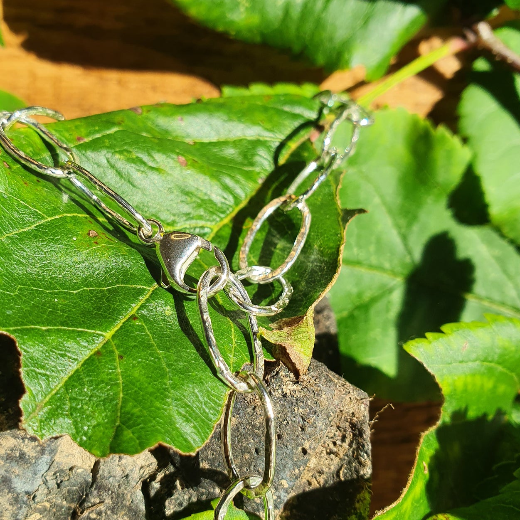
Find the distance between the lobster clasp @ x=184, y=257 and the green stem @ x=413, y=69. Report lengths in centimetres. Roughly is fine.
Roughly 8 centimeters.
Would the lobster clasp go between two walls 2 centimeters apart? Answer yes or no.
Yes.
